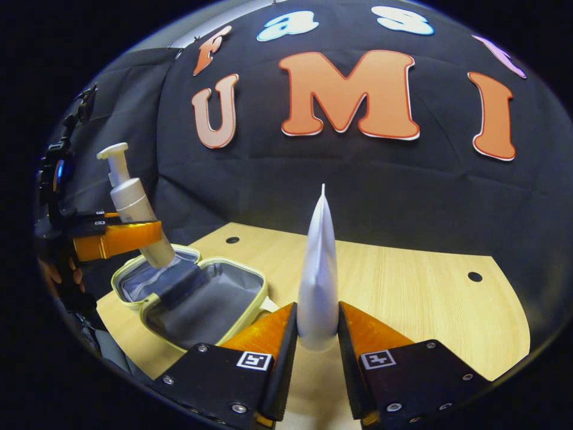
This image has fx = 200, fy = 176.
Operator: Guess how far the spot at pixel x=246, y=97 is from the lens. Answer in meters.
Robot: approx. 0.508 meters
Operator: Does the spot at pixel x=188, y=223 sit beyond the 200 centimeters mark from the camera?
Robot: no
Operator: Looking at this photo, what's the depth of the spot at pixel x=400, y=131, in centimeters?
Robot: approx. 37.5 centimeters
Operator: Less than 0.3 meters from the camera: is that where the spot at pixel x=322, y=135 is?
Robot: no
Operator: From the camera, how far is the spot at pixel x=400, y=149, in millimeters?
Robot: approx. 406 millimeters
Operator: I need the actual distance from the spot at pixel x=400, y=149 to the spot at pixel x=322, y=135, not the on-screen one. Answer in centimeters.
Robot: approx. 20.2 centimeters
